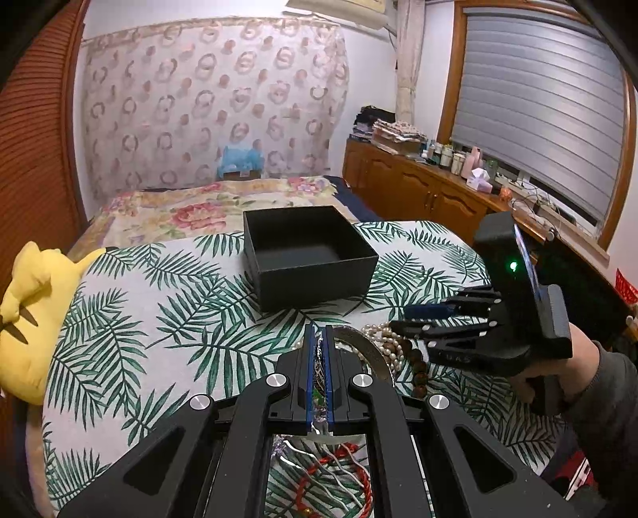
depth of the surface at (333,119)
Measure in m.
1.897 meters
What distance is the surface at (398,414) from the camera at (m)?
0.062 meters
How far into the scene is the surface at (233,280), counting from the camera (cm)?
28.2 centimeters
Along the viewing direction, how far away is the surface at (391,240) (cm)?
40.7 centimeters
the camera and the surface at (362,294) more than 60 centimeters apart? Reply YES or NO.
NO
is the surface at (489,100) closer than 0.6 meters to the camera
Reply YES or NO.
NO
